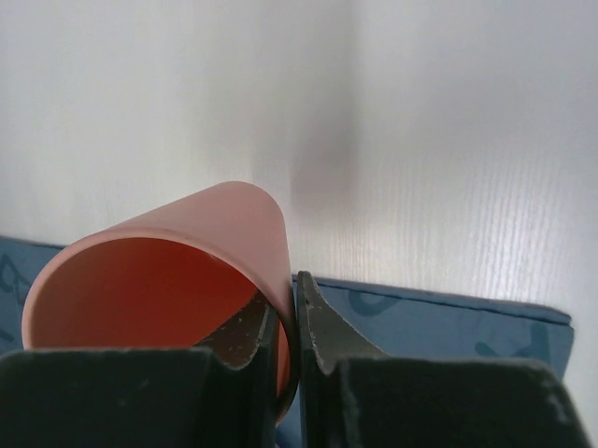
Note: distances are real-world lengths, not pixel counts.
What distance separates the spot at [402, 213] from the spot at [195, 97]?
about 18 centimetres

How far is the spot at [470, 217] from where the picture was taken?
about 25 centimetres

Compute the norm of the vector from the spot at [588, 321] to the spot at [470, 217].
about 10 centimetres

